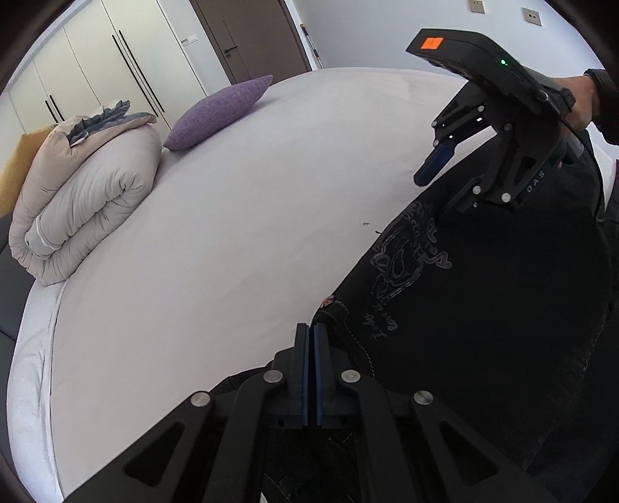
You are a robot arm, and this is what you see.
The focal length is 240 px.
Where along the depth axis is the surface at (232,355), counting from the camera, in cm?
22.1
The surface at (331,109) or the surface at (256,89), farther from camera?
surface at (256,89)
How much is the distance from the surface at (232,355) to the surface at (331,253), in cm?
14.8
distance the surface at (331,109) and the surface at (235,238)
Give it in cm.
43.2
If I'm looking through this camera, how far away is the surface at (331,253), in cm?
25.4
